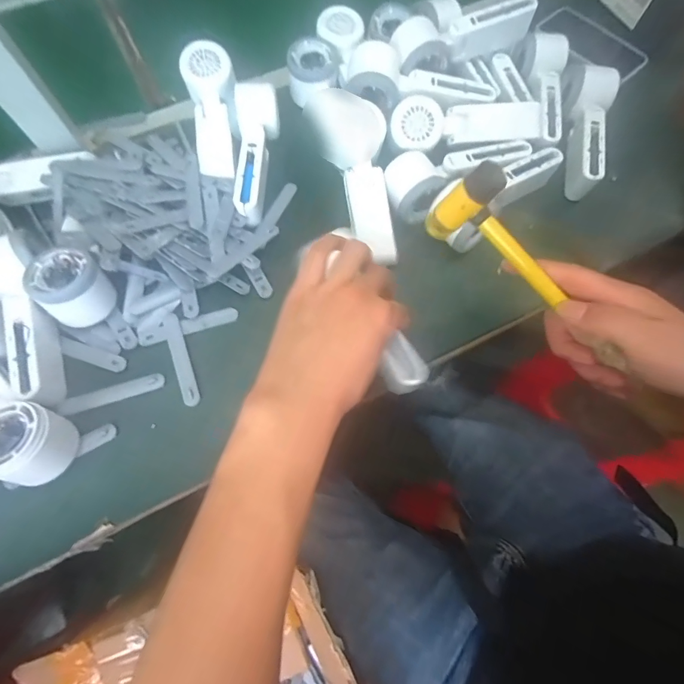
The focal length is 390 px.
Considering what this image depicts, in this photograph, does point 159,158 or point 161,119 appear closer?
point 159,158

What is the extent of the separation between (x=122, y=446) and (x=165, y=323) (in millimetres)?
118

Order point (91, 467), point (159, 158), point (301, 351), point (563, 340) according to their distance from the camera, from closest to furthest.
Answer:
point (301, 351), point (563, 340), point (91, 467), point (159, 158)

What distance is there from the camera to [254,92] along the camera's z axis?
1.440ft

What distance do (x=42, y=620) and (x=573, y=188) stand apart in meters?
1.216

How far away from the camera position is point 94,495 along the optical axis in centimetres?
32.7

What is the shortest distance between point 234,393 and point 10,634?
834 millimetres

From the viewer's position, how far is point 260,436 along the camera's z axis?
0.215 meters

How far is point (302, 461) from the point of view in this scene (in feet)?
0.713

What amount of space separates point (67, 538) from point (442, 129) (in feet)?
1.695

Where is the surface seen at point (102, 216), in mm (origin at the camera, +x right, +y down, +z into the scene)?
(-235, -123, 386)

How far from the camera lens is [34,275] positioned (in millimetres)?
342

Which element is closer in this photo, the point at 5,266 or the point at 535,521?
the point at 5,266

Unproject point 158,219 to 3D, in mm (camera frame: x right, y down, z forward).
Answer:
(-186, -124, 398)

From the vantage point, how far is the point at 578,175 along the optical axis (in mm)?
430

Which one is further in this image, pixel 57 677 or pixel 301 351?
pixel 57 677

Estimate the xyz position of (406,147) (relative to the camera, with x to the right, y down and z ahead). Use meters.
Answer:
(0.069, -0.208, 0.422)

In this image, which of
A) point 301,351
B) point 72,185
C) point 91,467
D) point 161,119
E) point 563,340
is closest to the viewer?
point 301,351

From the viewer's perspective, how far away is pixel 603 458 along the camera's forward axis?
2.792ft

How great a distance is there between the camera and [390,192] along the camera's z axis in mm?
407

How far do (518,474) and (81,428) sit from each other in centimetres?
49.0

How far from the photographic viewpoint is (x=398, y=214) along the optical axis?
0.415 m

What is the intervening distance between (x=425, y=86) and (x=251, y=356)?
0.345 meters
